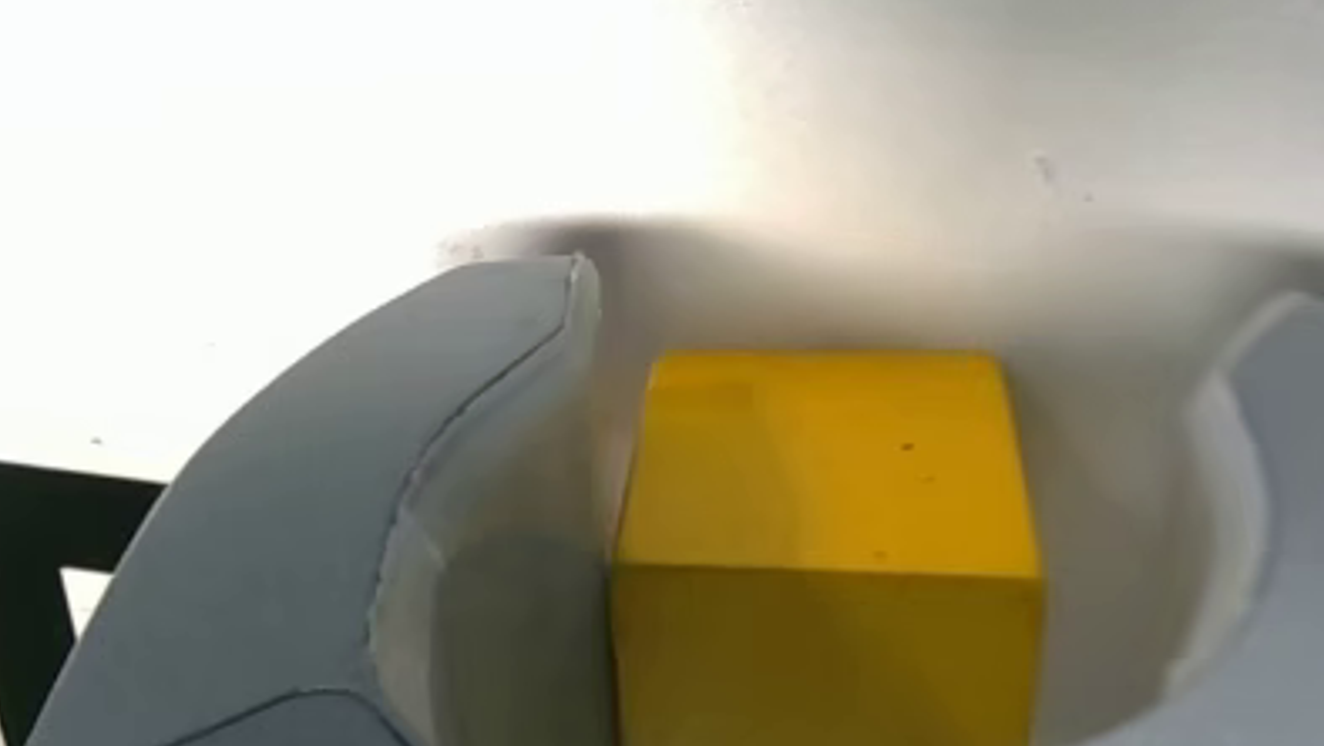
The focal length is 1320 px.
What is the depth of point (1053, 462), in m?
0.155
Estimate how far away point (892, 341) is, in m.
0.150
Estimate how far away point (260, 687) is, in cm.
7.6
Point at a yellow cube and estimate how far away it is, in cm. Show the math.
Pixel: (831, 576)
Edges: (616, 567), (1040, 567)
Size in the image = 1040 − 616 = 424 px
Real size ≈ 3.8 cm
Distance from the camera = focal length × real size / size in the image = 1320 × 3.8 / 424 = 11.8 cm
